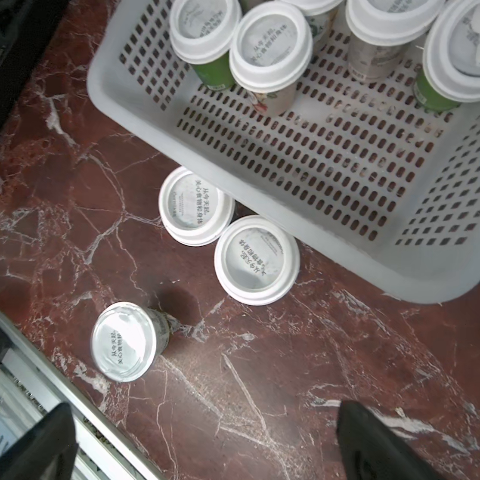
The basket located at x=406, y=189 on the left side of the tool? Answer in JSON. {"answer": false}
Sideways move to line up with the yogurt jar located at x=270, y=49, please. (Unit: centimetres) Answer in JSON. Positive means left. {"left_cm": -6}
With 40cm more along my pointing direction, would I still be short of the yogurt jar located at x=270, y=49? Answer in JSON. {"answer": false}
